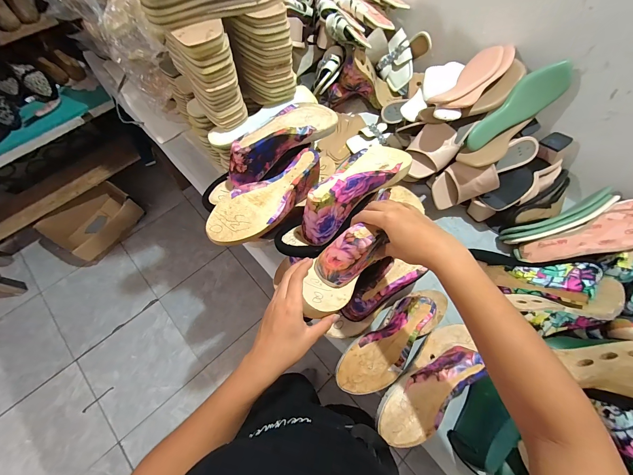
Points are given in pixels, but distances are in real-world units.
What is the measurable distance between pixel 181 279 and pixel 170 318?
0.189m

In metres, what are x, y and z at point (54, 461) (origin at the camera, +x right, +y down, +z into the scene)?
(-1.069, 0.910, 1.102)

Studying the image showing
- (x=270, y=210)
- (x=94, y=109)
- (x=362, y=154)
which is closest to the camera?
(x=270, y=210)

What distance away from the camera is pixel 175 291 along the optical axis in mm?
1357

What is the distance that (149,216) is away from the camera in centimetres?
151.0

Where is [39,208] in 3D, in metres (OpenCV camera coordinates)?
(-1.328, -0.137, 1.298)

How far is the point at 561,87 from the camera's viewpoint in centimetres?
56.6

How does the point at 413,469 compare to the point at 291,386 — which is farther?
the point at 413,469

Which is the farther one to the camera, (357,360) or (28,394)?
(28,394)

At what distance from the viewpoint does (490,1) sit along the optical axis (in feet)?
1.998

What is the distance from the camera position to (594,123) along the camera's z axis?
591 millimetres

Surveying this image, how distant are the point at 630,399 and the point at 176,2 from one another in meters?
0.887

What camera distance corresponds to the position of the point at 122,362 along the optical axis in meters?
1.229

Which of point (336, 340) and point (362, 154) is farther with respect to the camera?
point (336, 340)

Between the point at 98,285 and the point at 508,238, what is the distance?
169.8cm

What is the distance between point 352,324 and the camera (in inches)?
21.33

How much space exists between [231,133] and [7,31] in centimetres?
98.6

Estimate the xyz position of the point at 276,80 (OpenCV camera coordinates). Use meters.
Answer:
(-0.079, -0.309, 0.535)

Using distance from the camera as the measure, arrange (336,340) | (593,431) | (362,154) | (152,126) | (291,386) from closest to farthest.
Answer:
(593,431), (362,154), (336,340), (291,386), (152,126)

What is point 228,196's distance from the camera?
1.347 ft

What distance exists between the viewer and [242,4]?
0.426 meters

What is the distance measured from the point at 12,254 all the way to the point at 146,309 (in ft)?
2.695

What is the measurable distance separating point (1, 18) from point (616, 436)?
1.795 meters
